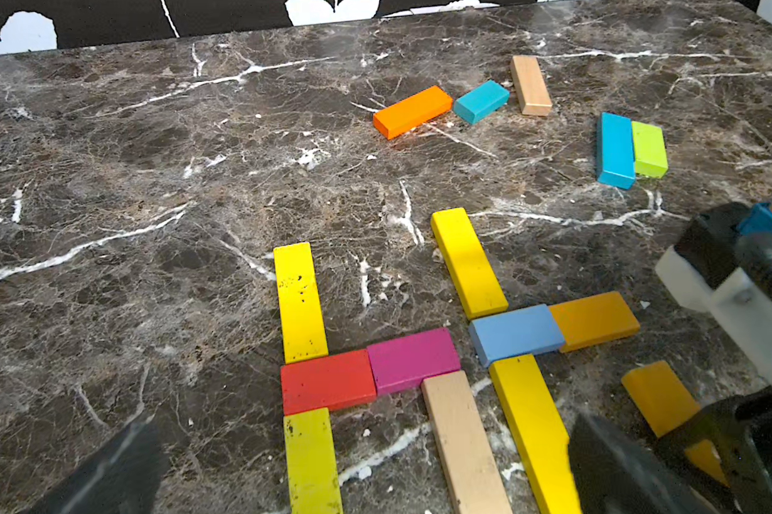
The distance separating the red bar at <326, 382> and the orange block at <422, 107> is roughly 289 mm.
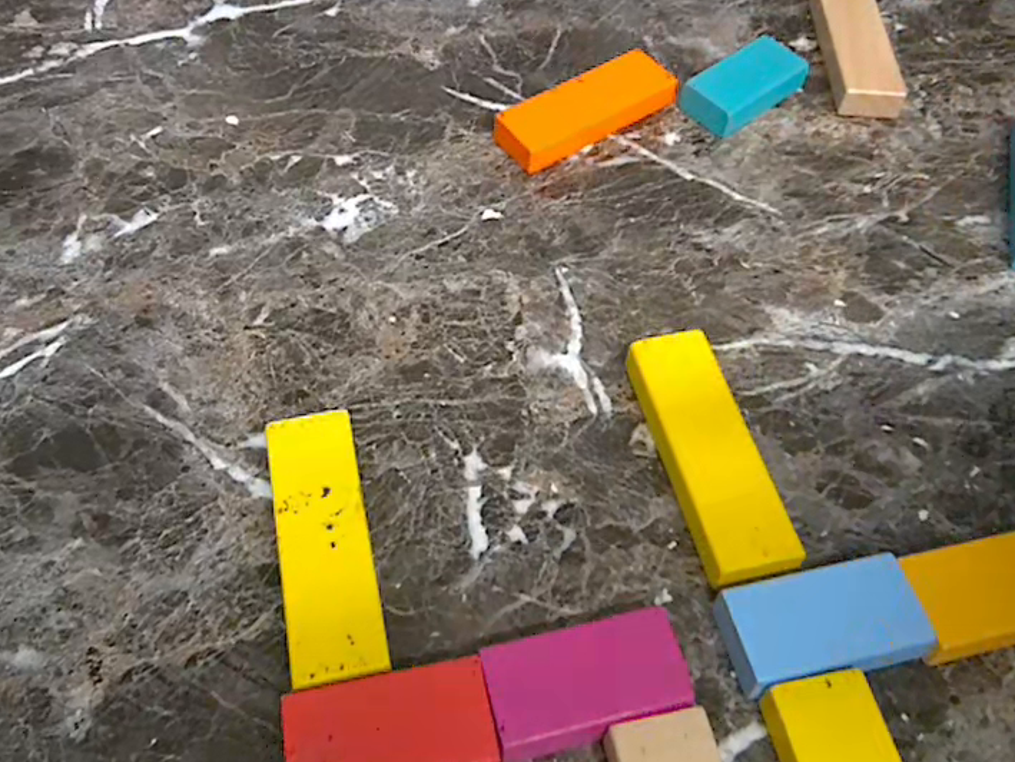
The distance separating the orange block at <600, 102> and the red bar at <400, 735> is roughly 286 mm.
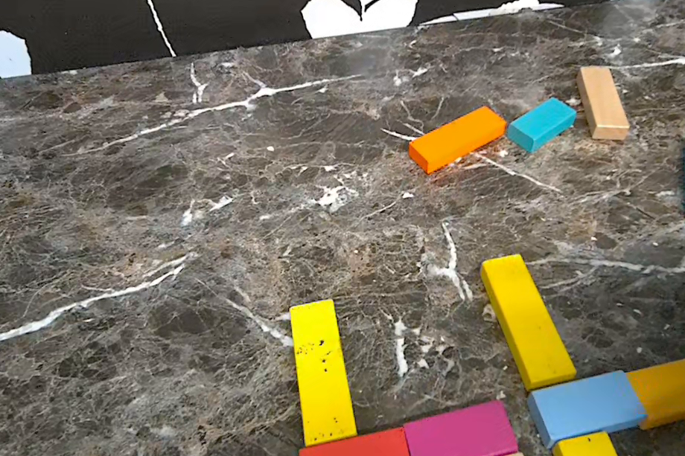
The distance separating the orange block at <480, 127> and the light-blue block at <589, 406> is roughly 251 mm.
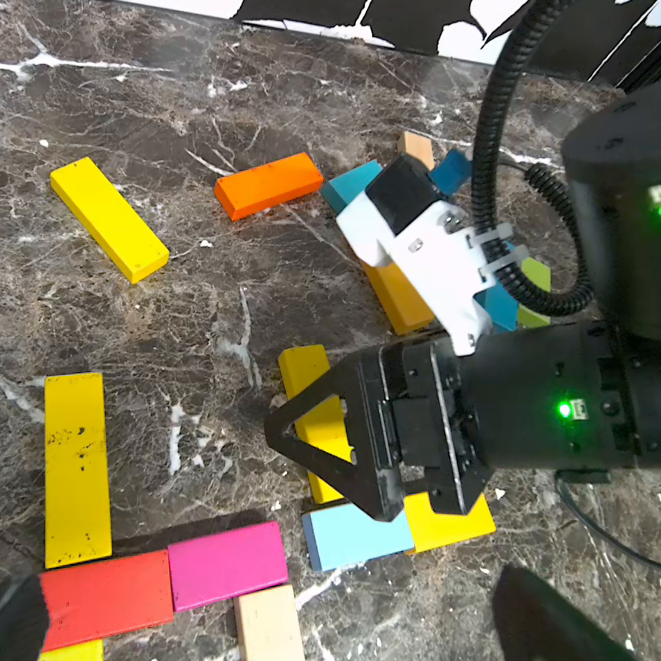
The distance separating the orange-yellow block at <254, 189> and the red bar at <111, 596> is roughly 266 mm.
